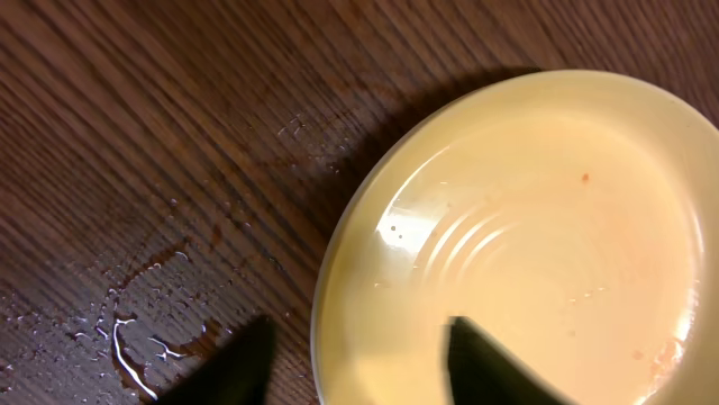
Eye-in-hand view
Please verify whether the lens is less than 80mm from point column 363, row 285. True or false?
False.
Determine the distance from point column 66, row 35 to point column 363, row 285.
distance from point column 66, row 35 to point column 363, row 285 is roughly 130mm
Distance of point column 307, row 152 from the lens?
Measured from the camera, point column 307, row 152 is 137mm away.
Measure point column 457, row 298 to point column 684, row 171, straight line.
As the crow flies, point column 457, row 298 to point column 684, row 171 is 112mm.
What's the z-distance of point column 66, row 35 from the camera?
The depth of point column 66, row 35 is 116mm.
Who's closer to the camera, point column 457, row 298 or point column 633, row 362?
The nearer to the camera, of point column 457, row 298 and point column 633, row 362, is point column 457, row 298.
